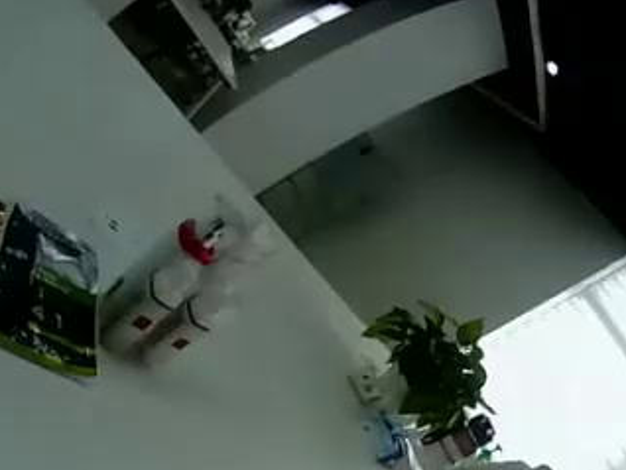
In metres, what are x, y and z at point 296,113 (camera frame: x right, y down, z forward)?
(-0.141, -0.828, 2.748)

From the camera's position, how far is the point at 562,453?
5.754 feet

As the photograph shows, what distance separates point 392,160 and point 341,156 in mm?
511

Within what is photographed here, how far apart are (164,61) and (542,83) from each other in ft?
9.651

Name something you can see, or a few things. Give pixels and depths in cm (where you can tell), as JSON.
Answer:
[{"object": "red cap", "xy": [193, 244], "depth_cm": 35.4}, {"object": "green poster", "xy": [38, 297]}, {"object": "potted plant", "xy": [432, 370], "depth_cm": 97.0}]

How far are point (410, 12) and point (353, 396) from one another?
249.8 cm

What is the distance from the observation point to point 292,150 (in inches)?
115.37

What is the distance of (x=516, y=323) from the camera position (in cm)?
230.2

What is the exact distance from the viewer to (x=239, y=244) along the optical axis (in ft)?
1.234

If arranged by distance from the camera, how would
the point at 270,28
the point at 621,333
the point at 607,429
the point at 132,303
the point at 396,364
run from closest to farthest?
the point at 132,303 → the point at 396,364 → the point at 607,429 → the point at 621,333 → the point at 270,28

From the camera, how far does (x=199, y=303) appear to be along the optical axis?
1.221 feet

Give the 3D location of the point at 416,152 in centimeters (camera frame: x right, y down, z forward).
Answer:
(84.7, -73.1, 347.0)

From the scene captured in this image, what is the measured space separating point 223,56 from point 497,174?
217.6 cm

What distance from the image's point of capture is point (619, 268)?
2212 mm

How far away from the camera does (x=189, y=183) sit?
2.601 ft

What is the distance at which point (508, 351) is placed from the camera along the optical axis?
2.254m

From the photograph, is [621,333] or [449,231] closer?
[621,333]

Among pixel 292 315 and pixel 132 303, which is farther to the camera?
pixel 292 315
